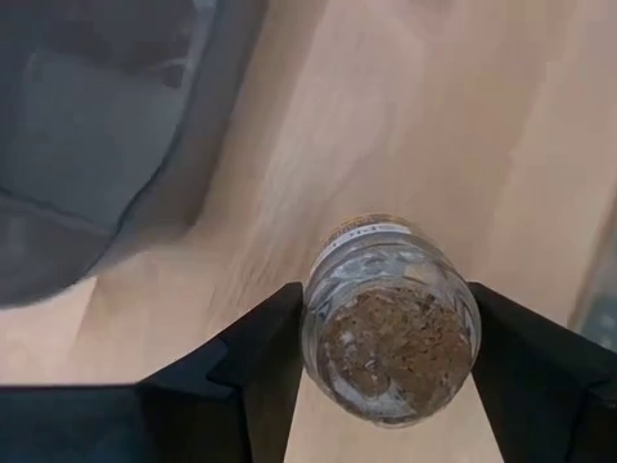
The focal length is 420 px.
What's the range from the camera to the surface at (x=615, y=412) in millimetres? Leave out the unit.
50

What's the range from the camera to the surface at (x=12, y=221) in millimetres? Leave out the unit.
156

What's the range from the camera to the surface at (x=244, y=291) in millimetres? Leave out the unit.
171

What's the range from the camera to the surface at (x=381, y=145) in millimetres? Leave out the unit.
170

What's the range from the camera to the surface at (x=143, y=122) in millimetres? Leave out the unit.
169

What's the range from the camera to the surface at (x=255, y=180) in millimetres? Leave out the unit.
171

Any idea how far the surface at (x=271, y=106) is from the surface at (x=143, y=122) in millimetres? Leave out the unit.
51

